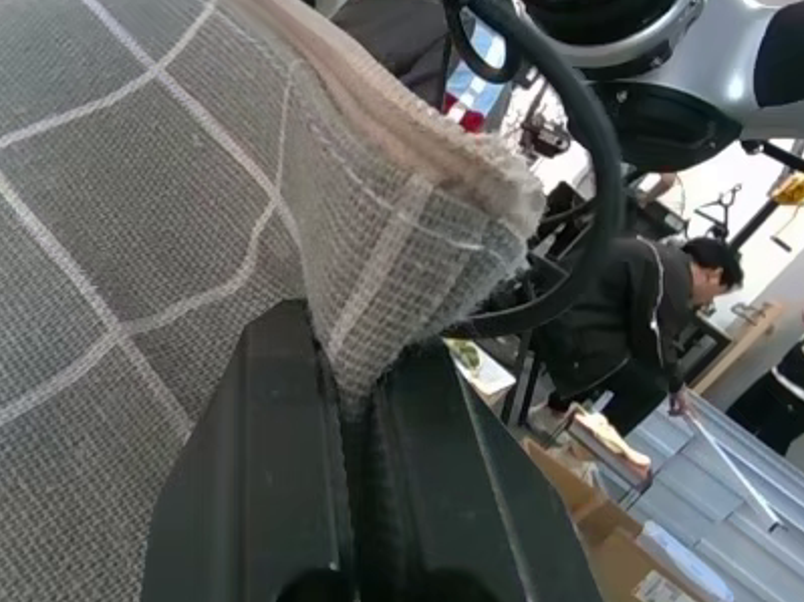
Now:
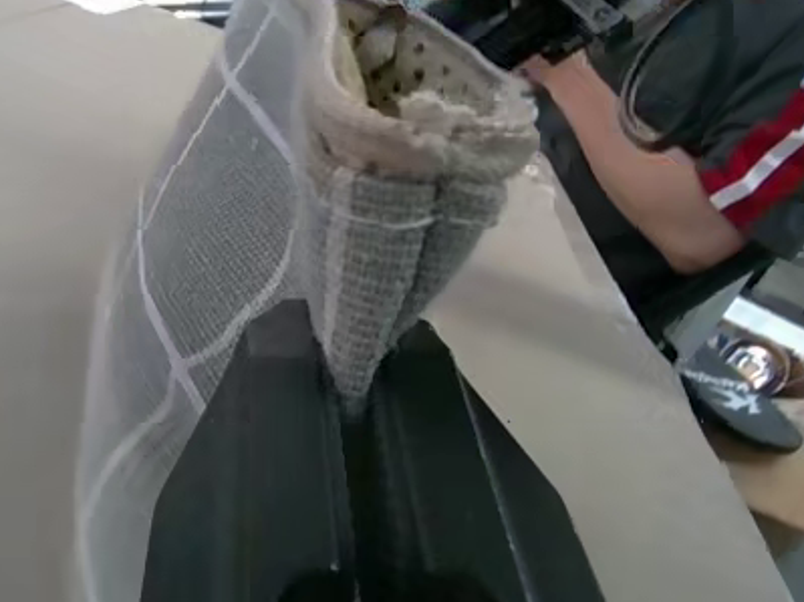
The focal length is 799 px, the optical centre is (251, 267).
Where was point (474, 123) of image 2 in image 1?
moved
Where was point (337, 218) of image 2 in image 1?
moved
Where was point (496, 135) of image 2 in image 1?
moved
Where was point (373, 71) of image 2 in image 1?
moved
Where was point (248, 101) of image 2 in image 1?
moved
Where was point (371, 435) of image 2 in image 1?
on the gripper
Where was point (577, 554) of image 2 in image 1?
on the gripper
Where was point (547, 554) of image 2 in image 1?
on the gripper
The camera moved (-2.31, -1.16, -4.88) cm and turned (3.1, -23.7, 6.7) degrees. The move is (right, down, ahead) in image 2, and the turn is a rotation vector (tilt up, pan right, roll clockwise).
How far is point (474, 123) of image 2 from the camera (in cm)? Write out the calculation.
Match in image 1: it moved, so can't triangulate
Depth ~ 6.6 cm
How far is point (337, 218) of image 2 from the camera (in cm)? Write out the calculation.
Match in image 1: it moved, so can't triangulate
Depth ~ 6.6 cm
